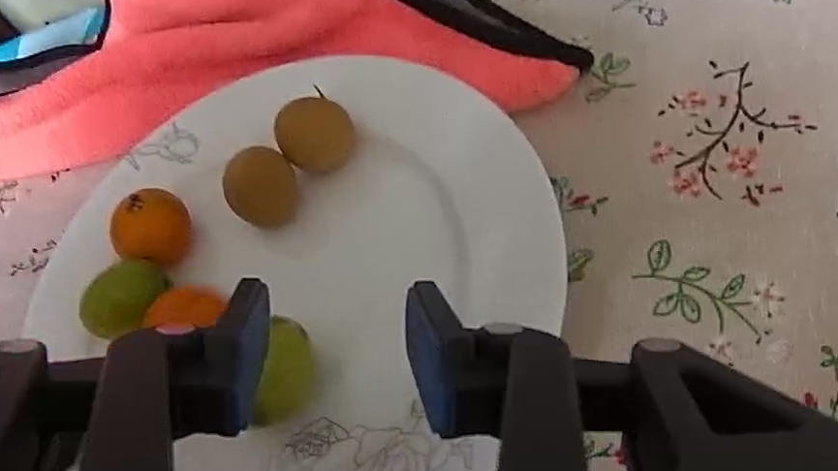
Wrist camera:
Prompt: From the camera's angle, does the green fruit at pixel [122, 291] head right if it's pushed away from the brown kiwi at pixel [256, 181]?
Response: no

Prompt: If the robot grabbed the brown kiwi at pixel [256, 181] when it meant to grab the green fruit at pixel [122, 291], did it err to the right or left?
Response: right

